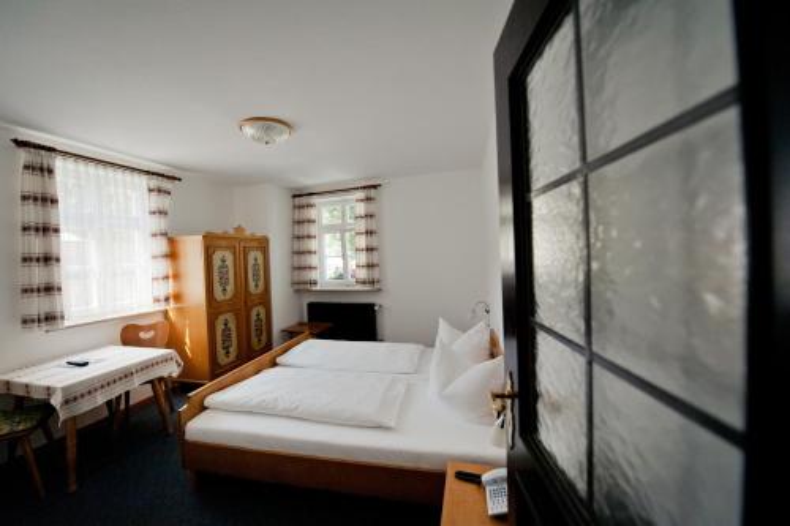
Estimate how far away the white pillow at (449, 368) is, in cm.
201.8
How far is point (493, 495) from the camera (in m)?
1.142
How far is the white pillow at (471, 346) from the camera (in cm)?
228.5
